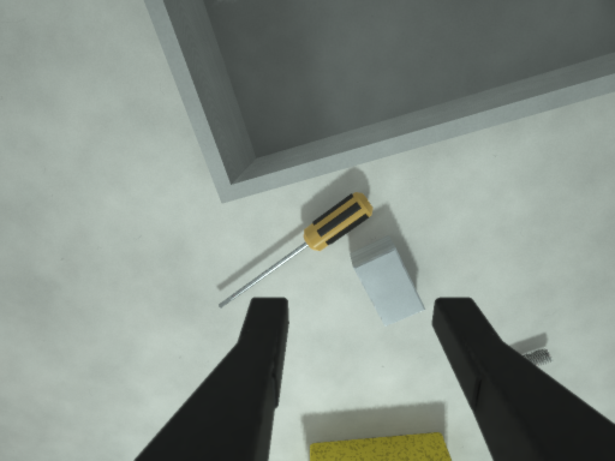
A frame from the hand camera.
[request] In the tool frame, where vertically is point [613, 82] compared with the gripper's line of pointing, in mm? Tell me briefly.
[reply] Go 56 mm up.
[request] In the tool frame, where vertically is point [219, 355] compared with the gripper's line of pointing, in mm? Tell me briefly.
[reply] Go 127 mm down.
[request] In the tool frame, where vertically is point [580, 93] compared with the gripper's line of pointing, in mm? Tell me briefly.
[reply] Go 52 mm up.
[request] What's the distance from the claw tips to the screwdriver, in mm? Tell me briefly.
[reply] About 119 mm from the screwdriver.
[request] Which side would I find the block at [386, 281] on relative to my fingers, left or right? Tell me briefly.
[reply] Right, as far as I can tell.
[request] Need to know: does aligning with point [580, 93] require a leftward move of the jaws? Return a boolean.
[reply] false
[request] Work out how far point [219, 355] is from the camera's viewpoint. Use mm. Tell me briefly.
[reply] Roughly 265 mm.
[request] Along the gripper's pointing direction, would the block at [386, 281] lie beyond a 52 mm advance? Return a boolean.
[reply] true
